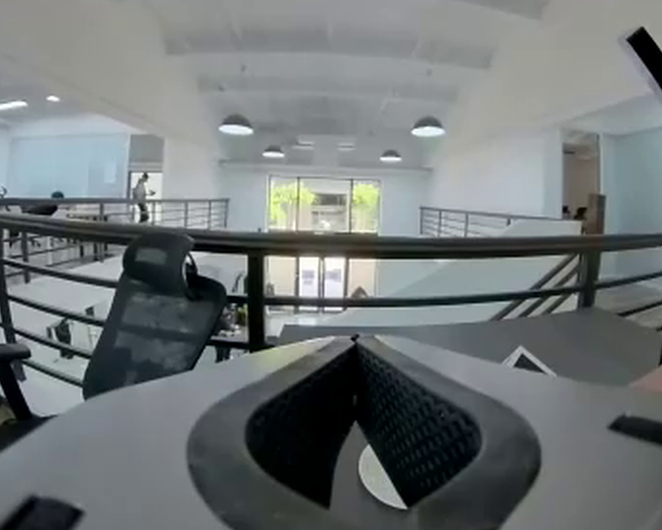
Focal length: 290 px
the spot at pixel 390,98 depth value = 5.4 m
depth of the spot at pixel 561,81 = 2.6 m
the spot at pixel 515,45 depth (from camera) = 3.2 m
nearer the camera, the spot at pixel 334,120 or the spot at pixel 156,56 = the spot at pixel 156,56
the spot at pixel 116,2 depth estimate = 2.5 m
the spot at pixel 400,27 camera depth = 3.4 m
